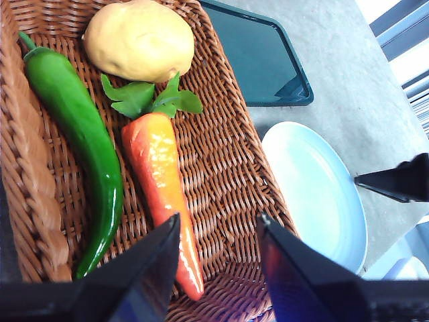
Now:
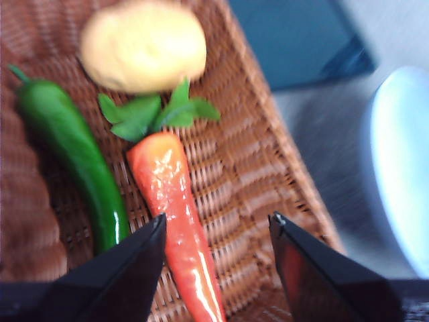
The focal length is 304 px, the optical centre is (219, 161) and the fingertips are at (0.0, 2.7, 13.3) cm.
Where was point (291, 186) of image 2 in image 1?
[257, 173]
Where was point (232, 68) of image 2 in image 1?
[213, 72]
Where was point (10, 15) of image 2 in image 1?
out of view
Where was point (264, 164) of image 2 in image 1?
[235, 154]
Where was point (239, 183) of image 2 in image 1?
[212, 171]
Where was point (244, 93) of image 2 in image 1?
[222, 93]
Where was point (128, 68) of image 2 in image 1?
[132, 53]
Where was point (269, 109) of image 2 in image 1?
[243, 108]
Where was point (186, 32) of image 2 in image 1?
[182, 32]
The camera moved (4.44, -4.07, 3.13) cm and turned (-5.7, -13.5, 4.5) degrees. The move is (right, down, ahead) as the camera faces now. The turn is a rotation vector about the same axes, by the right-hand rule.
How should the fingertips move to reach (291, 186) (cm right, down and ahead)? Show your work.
Same point in image 1: (257, 173)
Lens distortion: small
With the camera's turn undone = (257, 173) rotated by (5.7, 13.5, -4.5) degrees = (333, 136)
Parallax in y = 136 − 186 = -50 px
Pixels from centre = 136 − 161 = -25 px
Depth = (focal length × move down − pixels from centre × move ahead) / parallax = (304 × (-4.07) − (-25) × 3.13) / (-50) = (-1237.28 − (-78.25)) / (-50) = -1159.03 / (-50) = 23.2 cm
Right of the camera = (x − centre x) × depth / focal length = (291 − 219) × 23.2 / 304 = 5.5 cm
Down from the camera = (y − centre y) × depth / focal length = (186 − 161) × 23.2 / 304 = 1.9 cm
Offset = (right, down, depth) − fingertips = (5.5, 1.9, 23.2) − (0.0, 2.7, 13.3) = (5.5, -0.8, 9.9) cm
Would closing now pinch that exact spot? no
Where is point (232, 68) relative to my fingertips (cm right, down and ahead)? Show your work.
Same point in image 1: (213, 72)
Lens distortion: small
With the camera's turn undone = (213, 72) rotated by (5.7, 13.5, -4.5) degrees = (278, 34)
Parallax in x = 278 − 232 = 46 px
Pixels from centre = 278 − 219 = 59 px
Depth = (focal length × move right − pixels from centre × move ahead) / parallax = (304 × 4.44 − 59 × 3.13) / 46 = (1349.76 − 184.67) / 46 = 1165.09 / 46 = 25.3 cm
Right of the camera = (x − centre x) × depth / focal length = (232 − 219) × 25.3 / 304 = 1.1 cm
Down from the camera = (y − centre y) × depth / focal length = (68 − 161) × 25.3 / 304 = -7.7 cm
Offset = (right, down, depth) − fingertips = (1.1, -7.7, 25.3) − (0.0, 2.7, 13.3) = (1.1, -10.4, 12.0) cm
Would closing now pinch that exact spot? no
